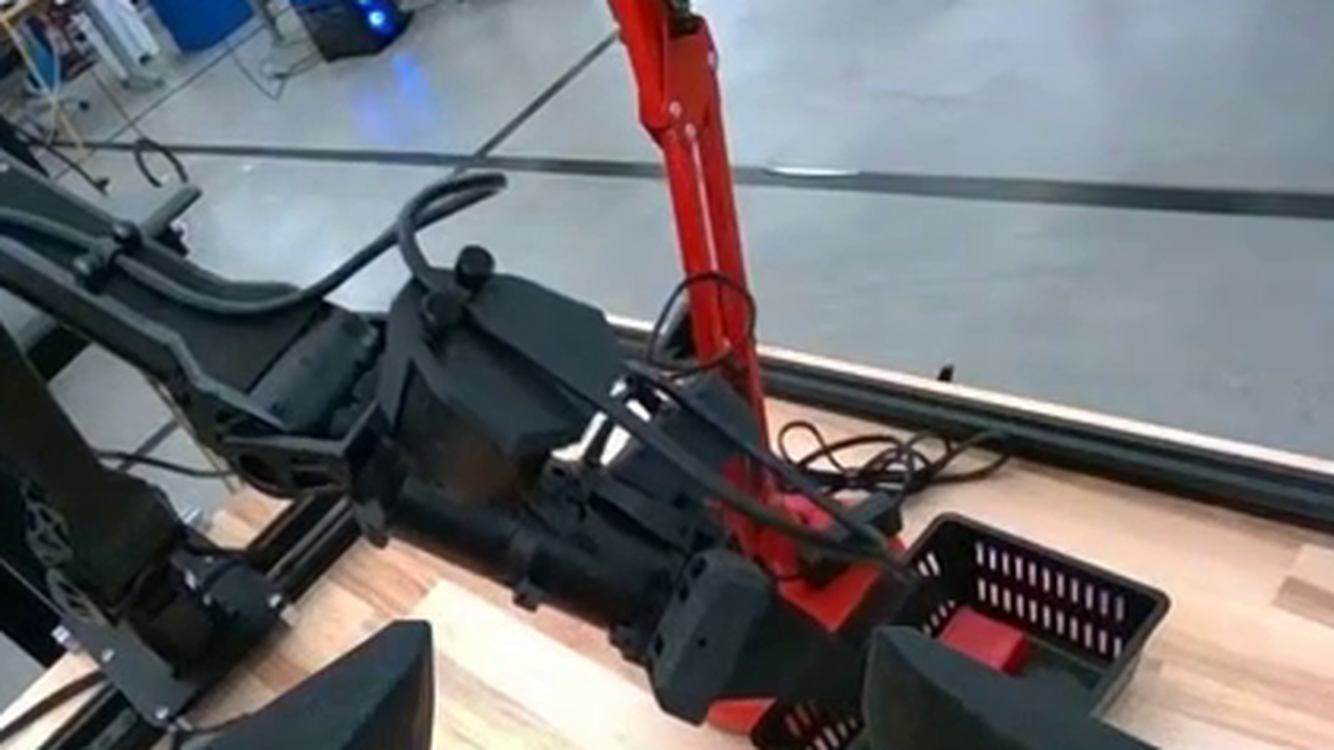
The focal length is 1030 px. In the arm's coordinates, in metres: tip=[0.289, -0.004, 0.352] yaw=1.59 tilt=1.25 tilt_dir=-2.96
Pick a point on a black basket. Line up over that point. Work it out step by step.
Black basket: at (1087, 614)
Spot straight below the gripper: below the picture
Offset right in the picture ≈ 0.096 m
Offset up in the picture ≈ 0.248 m
Picture right, in the arm's axes = (cos(yaw), sin(yaw)) = (cos(1.59), sin(1.59)) = (-0.019, 1.000)
Picture up, in the arm's axes = (-sin(yaw), cos(yaw)) = (-1.000, -0.019)
Move = offset right × picture right + offset up × picture up = 0.096 × (-0.019, 1.000) + 0.248 × (-1.000, -0.019) = (-0.250, 0.091) m
New position = tip + move = (0.289, -0.004) + (-0.250, 0.091) = (0.039, 0.087) m
Distance to move = √((-0.250)² + 0.091²) = 0.266 m
Already lined up (within 0.02 m)? 0.266 ≥ 0.02, so no
